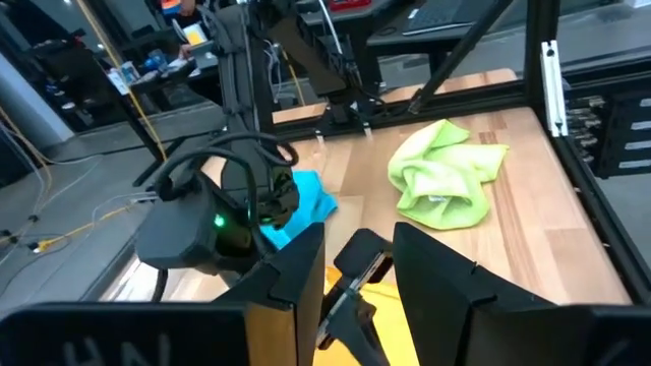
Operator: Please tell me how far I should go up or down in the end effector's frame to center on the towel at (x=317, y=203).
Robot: Down 0.150 metres.
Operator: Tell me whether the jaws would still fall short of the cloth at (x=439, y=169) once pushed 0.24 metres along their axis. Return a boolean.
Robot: True
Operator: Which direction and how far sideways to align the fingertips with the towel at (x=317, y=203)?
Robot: Left 0.028 metres.
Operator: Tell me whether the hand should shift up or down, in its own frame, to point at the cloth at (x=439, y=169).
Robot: Down.
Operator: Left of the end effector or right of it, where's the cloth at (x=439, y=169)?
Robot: Right.
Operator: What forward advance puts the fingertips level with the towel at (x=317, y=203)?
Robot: 0.391 metres.
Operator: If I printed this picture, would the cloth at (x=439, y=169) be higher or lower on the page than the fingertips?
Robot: Higher.
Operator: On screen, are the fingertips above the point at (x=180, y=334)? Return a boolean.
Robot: True.
